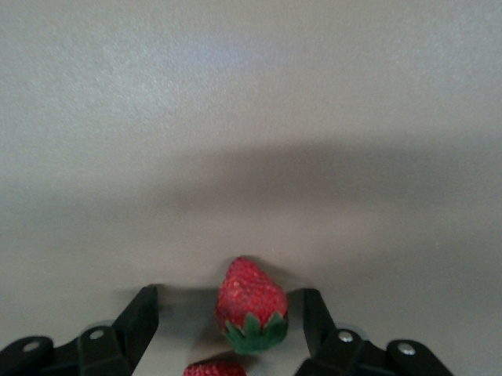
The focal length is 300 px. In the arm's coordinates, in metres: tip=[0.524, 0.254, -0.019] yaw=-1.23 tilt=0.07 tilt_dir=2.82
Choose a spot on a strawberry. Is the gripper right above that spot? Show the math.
Strawberry: at (252, 305)
Going straight down, the gripper lands at: (233, 299)
Gap right in the picture ≈ 0.012 m
Gap up in the picture ≈ 0.018 m
Picture right, in the arm's axes = (cos(yaw), sin(yaw)) = (cos(-1.23), sin(-1.23)) = (0.334, -0.942)
Picture up, in the arm's axes = (-sin(yaw), cos(yaw)) = (0.942, 0.334)
Move = gap right · picture right + gap up · picture up = 0.012 · (0.334, -0.942) + 0.018 · (0.942, 0.334) = (0.021, -0.005) m
New position = tip + move = (0.524, 0.254) + (0.021, -0.005) = (0.545, 0.249) m
Distance to move = √(0.021² + (-0.005)²) = 0.022 m
Lined up (within 0.02 m)? 0.022 ≥ 0.02, so no
